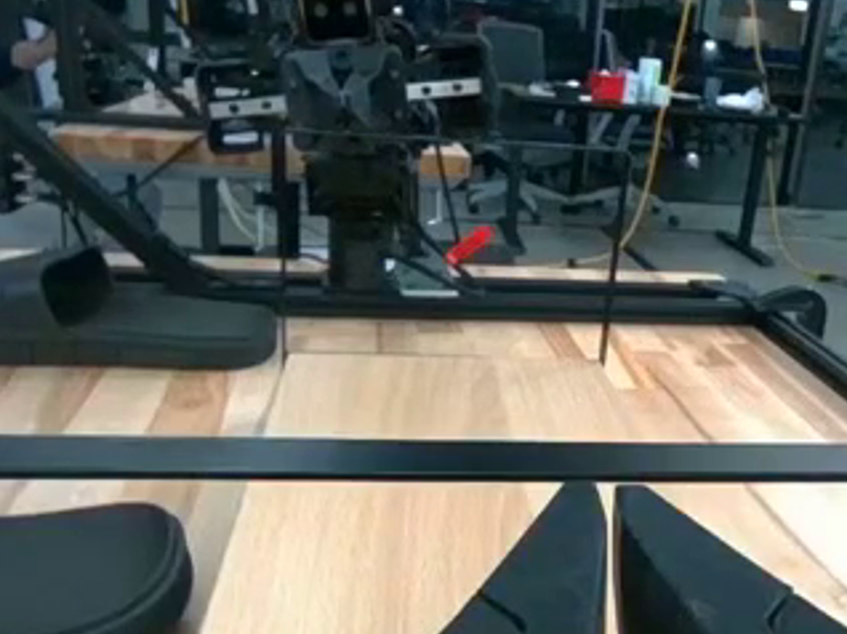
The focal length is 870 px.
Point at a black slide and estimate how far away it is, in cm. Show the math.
Position in the image: (30, 310)
Edges: (63, 363), (65, 251)
Apparent size = √((65 - 63)² + (363 - 251)²) = 112 px
Actual size ≈ 8.0 cm
Depth = focal length × actual size / apparent size = 870 × 8.0 / 112 = 62.1 cm
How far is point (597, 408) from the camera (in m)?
0.51
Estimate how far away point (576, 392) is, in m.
0.52
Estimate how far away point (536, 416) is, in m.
0.48
